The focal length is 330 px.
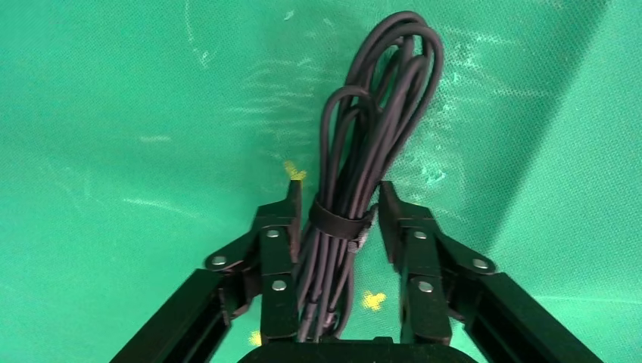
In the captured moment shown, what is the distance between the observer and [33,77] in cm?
18.9

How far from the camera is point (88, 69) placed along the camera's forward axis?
0.183 meters

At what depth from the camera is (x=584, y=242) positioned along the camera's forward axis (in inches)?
6.60

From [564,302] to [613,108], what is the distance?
10.4cm

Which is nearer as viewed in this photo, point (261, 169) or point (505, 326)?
point (505, 326)

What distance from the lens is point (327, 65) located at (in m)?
0.162

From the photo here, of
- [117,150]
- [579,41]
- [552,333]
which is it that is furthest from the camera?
[117,150]

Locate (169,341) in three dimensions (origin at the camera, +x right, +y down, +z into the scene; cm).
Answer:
(-3.6, 3.7, 7.7)

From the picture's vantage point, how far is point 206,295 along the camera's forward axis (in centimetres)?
9.2

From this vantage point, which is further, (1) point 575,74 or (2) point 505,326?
(1) point 575,74

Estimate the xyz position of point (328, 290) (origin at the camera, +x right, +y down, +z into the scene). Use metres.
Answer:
(0.004, 0.053, 0.166)

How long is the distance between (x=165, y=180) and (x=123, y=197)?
0.110 feet

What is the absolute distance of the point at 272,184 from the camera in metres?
0.185

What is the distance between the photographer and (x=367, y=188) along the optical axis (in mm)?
151

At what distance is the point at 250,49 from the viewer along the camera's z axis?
16.6 cm

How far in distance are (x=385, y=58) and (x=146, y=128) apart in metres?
0.137

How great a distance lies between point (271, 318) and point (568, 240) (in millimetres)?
164

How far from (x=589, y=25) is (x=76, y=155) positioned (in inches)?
10.91

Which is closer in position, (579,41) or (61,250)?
(579,41)

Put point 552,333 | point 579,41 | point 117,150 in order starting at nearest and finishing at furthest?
1. point 552,333
2. point 579,41
3. point 117,150

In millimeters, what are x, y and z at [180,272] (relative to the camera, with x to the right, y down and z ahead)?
(-91, 57, 212)

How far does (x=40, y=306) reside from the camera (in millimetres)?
242

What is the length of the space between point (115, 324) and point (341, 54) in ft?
0.788
